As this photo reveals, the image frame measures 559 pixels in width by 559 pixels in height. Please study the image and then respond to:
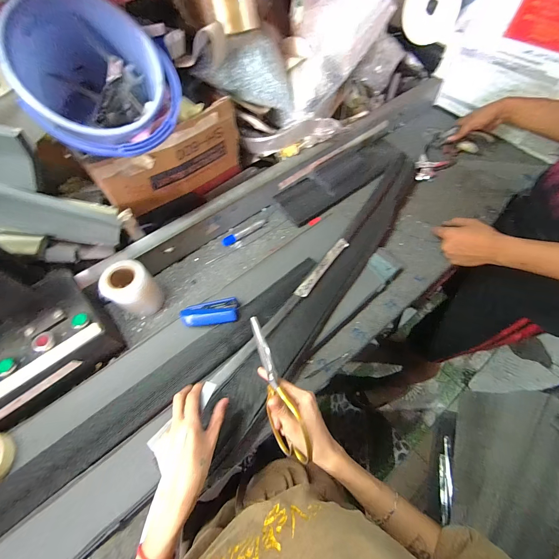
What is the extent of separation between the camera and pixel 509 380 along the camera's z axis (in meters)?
1.511

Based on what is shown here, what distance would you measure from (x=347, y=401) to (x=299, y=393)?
119.4 centimetres

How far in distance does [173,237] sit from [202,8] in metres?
0.469

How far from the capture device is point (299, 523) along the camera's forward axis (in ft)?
0.804

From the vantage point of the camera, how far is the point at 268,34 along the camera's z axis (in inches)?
24.44

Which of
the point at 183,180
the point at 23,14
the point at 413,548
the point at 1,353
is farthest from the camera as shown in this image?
the point at 183,180

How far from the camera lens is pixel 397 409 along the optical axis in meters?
1.389

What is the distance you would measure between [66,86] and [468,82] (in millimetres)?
1130

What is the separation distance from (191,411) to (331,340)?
298 mm

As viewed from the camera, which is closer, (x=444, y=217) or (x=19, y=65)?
(x=19, y=65)

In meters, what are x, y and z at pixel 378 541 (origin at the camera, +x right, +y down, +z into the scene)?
(0.083, 0.221, 0.229)

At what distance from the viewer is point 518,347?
5.057 ft

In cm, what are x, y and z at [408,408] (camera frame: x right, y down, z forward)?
(65.7, 66.1, 139.0)

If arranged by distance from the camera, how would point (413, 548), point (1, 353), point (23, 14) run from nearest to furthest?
point (413, 548), point (23, 14), point (1, 353)

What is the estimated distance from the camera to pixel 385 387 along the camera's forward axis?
142.9 cm

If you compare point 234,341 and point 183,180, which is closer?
point 234,341

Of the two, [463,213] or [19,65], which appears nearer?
[19,65]

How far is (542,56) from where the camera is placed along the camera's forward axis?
2.400 feet

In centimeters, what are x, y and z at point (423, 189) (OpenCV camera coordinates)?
(40.8, -25.6, 77.1)

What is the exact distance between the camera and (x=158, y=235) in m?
0.594

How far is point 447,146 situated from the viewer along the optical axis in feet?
2.766

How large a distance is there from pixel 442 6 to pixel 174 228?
841mm

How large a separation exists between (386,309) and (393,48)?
73.4 centimetres
